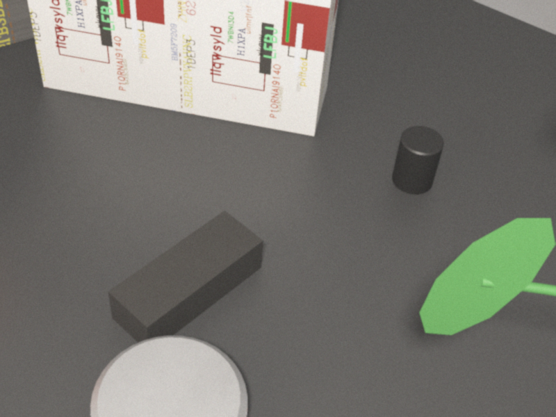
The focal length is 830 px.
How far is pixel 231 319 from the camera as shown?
529 mm

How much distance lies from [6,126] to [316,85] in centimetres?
24.0

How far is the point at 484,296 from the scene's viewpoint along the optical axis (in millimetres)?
316

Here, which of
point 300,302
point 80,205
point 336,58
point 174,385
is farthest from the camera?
point 336,58

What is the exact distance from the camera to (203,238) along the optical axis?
0.536 metres

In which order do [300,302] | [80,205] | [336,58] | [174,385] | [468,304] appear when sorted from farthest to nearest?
[336,58] > [80,205] > [300,302] > [174,385] > [468,304]

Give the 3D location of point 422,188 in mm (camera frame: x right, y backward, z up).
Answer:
(106, -609, 15)

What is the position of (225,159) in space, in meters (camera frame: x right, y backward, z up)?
(-0.040, -0.627, 0.037)

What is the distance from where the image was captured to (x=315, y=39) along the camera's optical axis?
584 mm

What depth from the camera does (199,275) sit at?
1.691 feet

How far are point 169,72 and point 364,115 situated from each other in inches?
6.31

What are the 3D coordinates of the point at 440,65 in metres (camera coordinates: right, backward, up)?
(0.142, -0.722, 0.124)

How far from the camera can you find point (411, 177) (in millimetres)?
600

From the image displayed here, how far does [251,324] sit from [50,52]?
27.8 cm

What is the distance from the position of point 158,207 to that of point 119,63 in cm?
12.5

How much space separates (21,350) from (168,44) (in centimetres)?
24.7

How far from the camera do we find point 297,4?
566mm

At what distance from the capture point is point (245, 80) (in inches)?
24.55

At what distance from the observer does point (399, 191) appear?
615mm

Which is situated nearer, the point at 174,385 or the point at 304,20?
the point at 174,385

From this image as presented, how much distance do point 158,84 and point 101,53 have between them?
0.160ft

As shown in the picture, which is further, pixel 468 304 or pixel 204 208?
pixel 204 208
